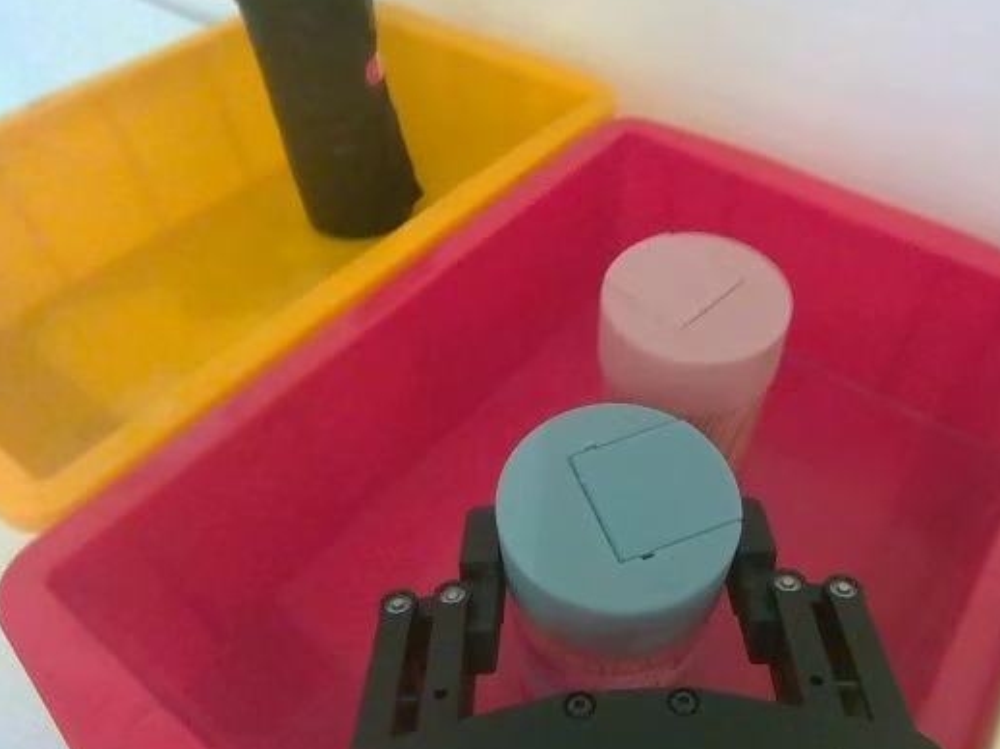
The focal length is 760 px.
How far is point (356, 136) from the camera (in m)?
0.30
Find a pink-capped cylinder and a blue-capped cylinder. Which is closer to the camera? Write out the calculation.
Pink-capped cylinder: at (695, 315), depth ≈ 19.0 cm
Blue-capped cylinder: at (618, 510), depth ≈ 15.3 cm
Comparison: 15.3 < 19.0
Closer to the camera: blue-capped cylinder
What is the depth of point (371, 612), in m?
0.23
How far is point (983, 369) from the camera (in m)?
0.24
